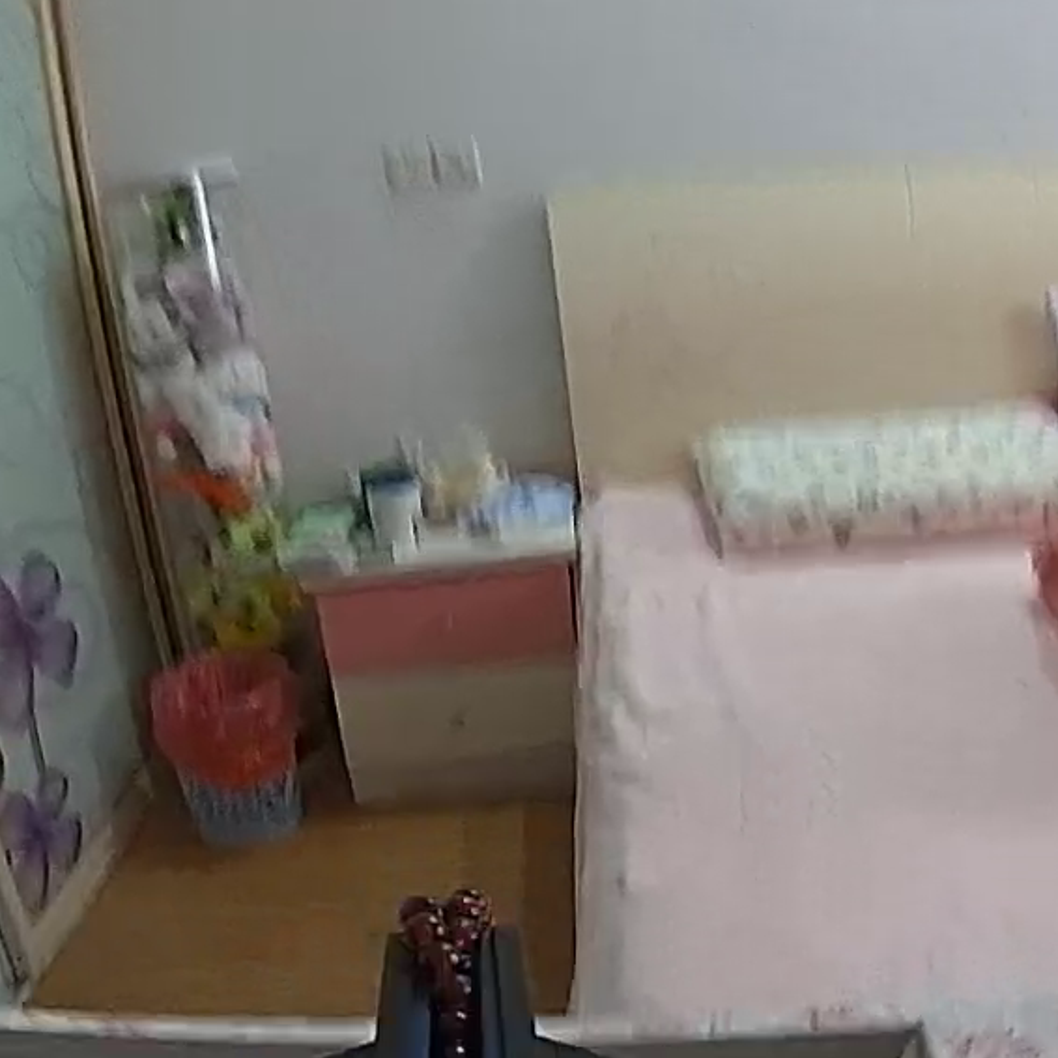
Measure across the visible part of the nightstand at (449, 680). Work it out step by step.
Actual size ~ 46.6 cm
Opposite edges: (441, 538), (456, 799)
Size in pixels = sqrt((456 - 441)**2 + (799 - 538)**2) = 261 px
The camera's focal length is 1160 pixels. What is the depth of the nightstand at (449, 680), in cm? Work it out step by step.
Distance = focal length * actual size / size in pixels = 1160 * 46.6 / 261 = 207.1 cm
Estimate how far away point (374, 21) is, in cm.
190.1
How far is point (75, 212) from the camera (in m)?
2.017
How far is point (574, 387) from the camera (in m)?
2.027
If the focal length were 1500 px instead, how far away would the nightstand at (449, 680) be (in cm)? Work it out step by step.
Distance = focal length * actual size / size in pixels = 1500 * 46.6 / 261 = 267.8 cm
